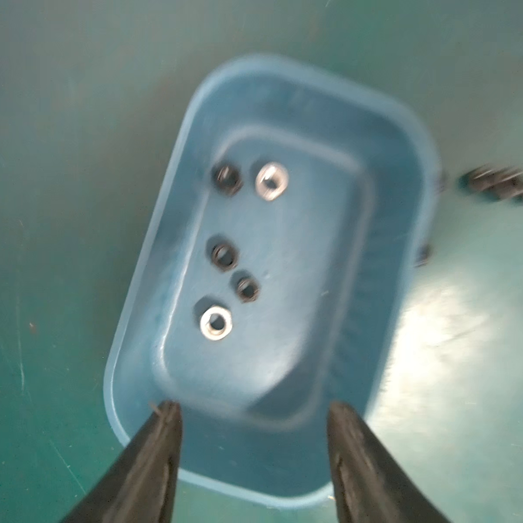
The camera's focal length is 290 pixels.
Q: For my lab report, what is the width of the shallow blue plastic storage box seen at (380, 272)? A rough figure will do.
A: 16 cm
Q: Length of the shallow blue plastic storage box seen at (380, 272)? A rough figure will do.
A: 25 cm
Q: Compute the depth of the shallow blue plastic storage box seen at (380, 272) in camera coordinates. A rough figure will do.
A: 21 cm
